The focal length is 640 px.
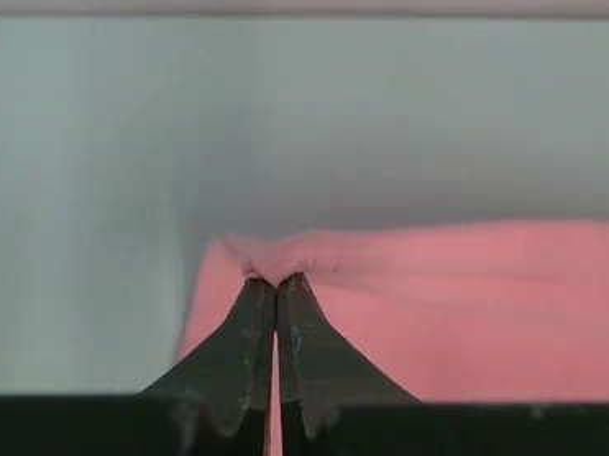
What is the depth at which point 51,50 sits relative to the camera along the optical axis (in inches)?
9.81

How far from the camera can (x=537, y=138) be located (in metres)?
0.272

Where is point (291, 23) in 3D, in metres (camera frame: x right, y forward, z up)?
(-0.006, 0.267, 0.087)

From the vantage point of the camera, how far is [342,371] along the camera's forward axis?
0.090 meters

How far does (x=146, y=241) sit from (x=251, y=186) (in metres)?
0.046

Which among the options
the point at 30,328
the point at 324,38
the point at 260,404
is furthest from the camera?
the point at 324,38

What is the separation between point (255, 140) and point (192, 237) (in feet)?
0.152

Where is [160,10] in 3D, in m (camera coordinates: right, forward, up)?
(-0.059, 0.255, 0.089)

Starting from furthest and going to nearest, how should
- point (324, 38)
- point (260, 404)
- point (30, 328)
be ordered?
point (324, 38) > point (30, 328) > point (260, 404)

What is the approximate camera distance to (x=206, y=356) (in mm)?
95

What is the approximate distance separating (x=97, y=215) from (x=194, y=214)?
37mm

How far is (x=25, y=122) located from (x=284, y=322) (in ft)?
0.584

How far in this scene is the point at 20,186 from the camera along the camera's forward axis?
23.9 centimetres

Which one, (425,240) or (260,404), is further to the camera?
(425,240)

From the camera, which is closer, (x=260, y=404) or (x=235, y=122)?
(x=260, y=404)

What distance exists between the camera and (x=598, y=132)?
0.277 m

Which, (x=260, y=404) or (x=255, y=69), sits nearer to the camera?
(x=260, y=404)

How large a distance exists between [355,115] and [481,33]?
0.229ft

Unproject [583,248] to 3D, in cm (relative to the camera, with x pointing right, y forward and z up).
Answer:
(11.1, 25.8, -0.8)

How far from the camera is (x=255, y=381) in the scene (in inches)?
3.39

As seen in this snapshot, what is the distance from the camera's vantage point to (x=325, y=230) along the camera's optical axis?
25.2cm

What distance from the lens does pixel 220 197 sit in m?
0.250

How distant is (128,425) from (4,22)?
0.850ft
